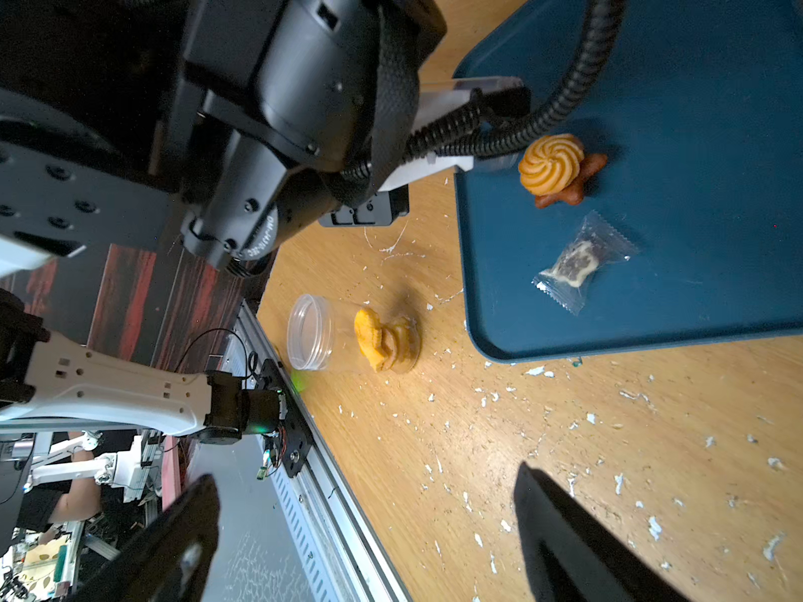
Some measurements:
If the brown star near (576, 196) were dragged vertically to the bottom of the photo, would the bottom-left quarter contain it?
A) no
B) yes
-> A
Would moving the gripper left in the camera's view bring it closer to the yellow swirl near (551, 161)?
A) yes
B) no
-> B
